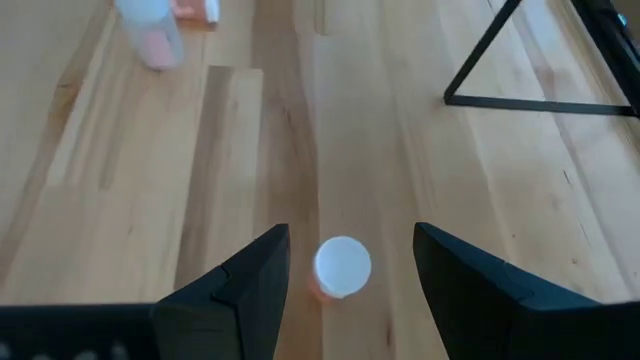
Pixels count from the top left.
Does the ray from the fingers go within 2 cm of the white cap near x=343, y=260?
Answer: Nope
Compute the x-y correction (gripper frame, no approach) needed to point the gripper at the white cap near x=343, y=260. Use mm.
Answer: It's 3 mm left and 31 mm down in the gripper's frame.
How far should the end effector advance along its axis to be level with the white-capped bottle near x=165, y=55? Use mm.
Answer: About 169 mm, forward only.
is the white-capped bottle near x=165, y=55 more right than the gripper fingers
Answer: Nope
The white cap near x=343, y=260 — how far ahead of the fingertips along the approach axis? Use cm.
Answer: Close to 3.2 cm.
